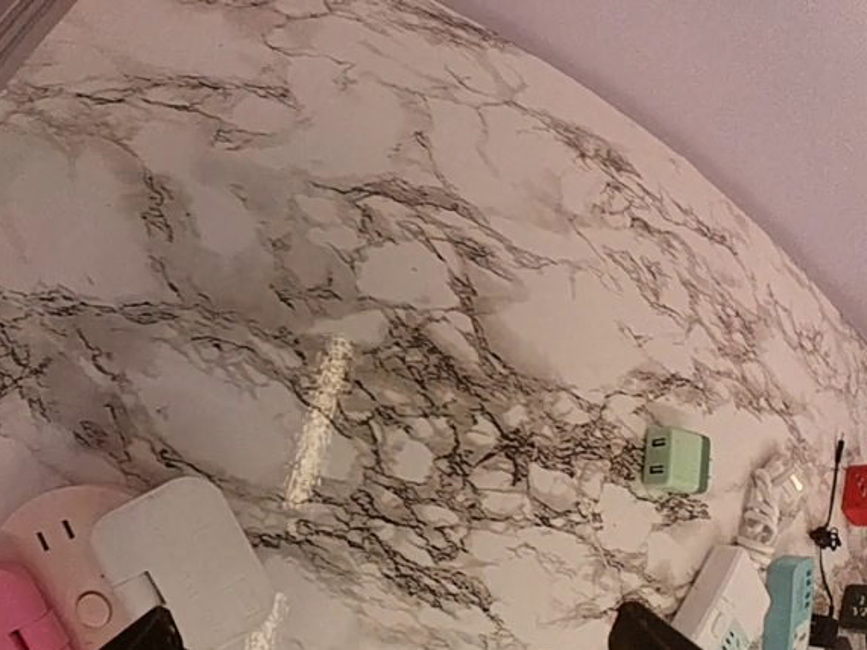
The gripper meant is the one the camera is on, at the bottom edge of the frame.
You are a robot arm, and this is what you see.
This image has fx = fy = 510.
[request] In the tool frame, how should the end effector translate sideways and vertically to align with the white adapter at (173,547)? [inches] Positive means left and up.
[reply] 3.1, -1.6
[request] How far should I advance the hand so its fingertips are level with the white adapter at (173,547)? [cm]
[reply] 6.4
